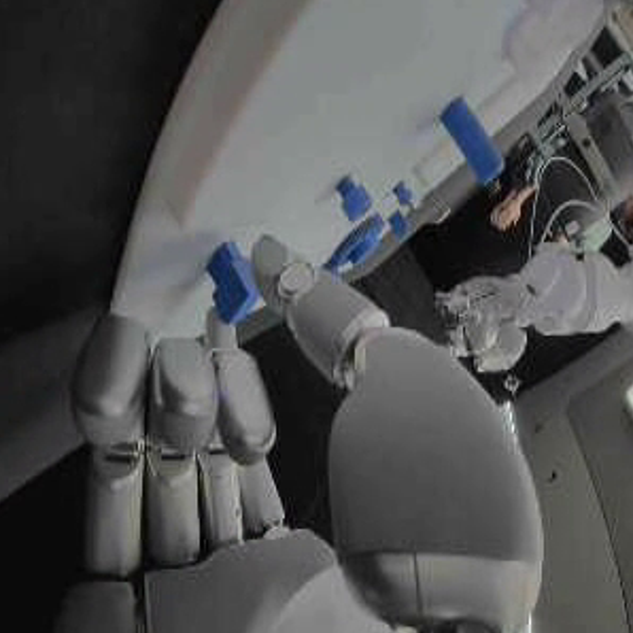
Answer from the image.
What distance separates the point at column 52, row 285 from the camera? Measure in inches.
roughly 2.6 in
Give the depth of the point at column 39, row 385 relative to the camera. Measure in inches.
roughly 3.5 in
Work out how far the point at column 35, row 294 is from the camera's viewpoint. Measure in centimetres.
roughly 6.0 cm
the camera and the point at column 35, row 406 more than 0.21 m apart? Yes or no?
no
